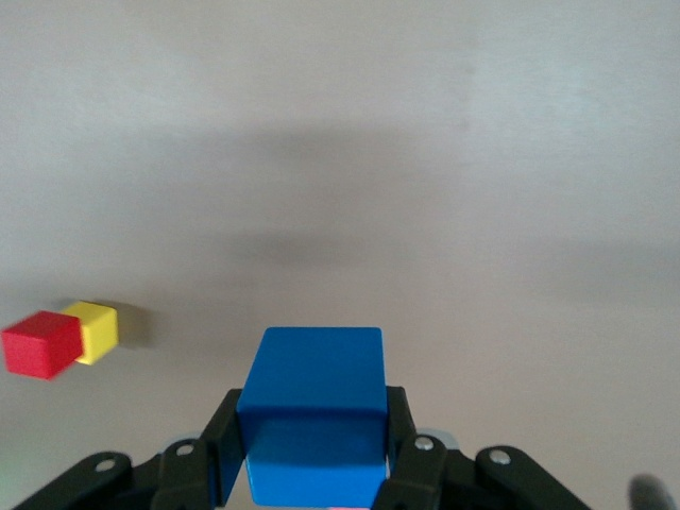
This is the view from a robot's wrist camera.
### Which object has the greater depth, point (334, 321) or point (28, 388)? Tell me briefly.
Looks like point (28, 388).

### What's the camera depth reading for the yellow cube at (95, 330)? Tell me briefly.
459 mm or so.

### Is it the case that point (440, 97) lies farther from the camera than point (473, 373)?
No.

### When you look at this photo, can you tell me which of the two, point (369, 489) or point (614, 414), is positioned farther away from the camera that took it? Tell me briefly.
It's point (614, 414).

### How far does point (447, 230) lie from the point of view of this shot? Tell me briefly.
It's about 404 mm away.

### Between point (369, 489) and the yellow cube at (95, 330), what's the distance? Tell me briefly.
Somewhere around 430 mm.

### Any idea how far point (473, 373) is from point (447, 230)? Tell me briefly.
164 mm

